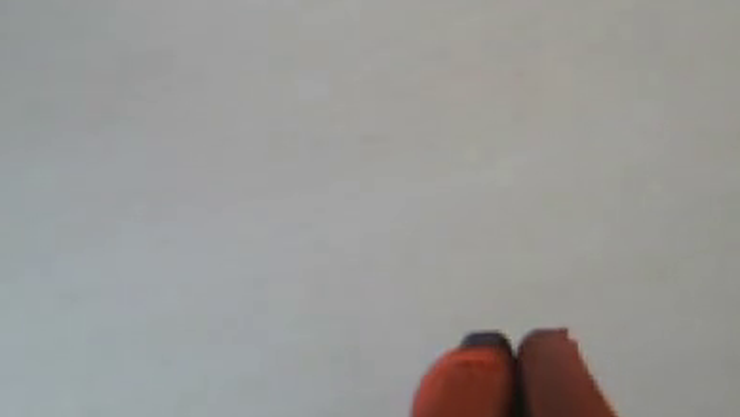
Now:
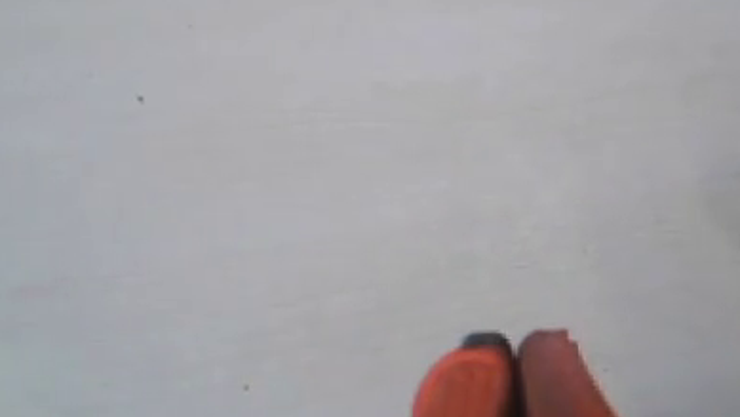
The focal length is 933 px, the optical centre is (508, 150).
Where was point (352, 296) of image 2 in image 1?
[458, 8]
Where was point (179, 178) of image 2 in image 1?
out of view
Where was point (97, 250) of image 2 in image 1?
[151, 7]
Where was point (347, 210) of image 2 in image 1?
out of view
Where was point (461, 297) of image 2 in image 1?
out of view
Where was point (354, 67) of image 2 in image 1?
out of view
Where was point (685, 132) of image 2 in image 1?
out of view
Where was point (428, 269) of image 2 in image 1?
out of view
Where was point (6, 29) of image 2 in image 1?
out of view
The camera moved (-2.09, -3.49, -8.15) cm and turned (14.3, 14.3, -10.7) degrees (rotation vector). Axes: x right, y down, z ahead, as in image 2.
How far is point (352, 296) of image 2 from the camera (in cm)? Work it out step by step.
Same point in image 1: (458, 8)
Lens distortion: small
With the camera's turn undone = (458, 8) rotated by (-14.3, -14.3, 10.7) degrees = (224, 211)
Disparity in x = 224 - 352 = -128 px
Pixels from centre = 224 - 508 = -284 px
Depth = (focal length * move right - pixels from centre * move ahead) / disparity = (933 * (-2.09) - (-284) * (-8.15)) / (-128) = (-1949.97 - 2314.6) / (-128) = -4264.57 / (-128) = 33.3 cm
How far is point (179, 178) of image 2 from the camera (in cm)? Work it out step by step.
Same point in image 1: out of view, so can't triangulate
Depth ~ 33.0 cm
